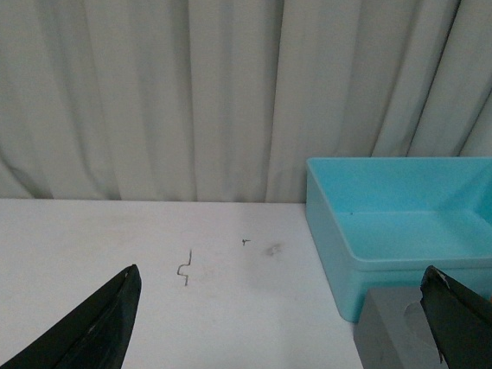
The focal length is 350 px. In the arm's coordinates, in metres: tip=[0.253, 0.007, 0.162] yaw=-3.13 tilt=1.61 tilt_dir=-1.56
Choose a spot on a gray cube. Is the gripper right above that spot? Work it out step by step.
Gray cube: at (394, 348)
Where the gripper would land: below the image
Offset right in the image ≈ 0.123 m
Offset up in the image ≈ 0.114 m
Image right, in the arm's axes = (cos(yaw), sin(yaw)) = (cos(-3.13), sin(-3.13)) = (-1.000, -0.012)
Image up, in the arm's axes = (-sin(yaw), cos(yaw)) = (0.012, -1.000)
Move = offset right · image right + offset up · image up = 0.123 · (-1.000, -0.012) + 0.114 · (0.012, -1.000) = (-0.122, -0.115) m
Target = tip + move = (0.253, 0.007) + (-0.122, -0.115) = (0.131, -0.108) m
Distance to move = √((-0.122)² + (-0.115)²) = 0.168 m
Lined up (within 0.02 m)? 0.168 ≥ 0.02, so no
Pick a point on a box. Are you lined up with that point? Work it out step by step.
Box: at (334, 231)
Where the gripper would land: below the image
Offset right in the image ≈ 0.105 m
Offset up in the image ≈ 0.263 m
Image right, in the arm's axes = (cos(yaw), sin(yaw)) = (cos(-3.13), sin(-3.13)) = (-1.000, -0.012)
Image up, in the arm's axes = (-sin(yaw), cos(yaw)) = (0.012, -1.000)
Move = offset right · image right + offset up · image up = 0.105 · (-1.000, -0.012) + 0.263 · (0.012, -1.000) = (-0.102, -0.264) m
Target = tip + move = (0.253, 0.007) + (-0.102, -0.264) = (0.151, -0.257) m
Distance to move = √((-0.102)² + (-0.264)²) = 0.283 m
Lined up (within 0.02 m)? 0.283 ≥ 0.02, so no
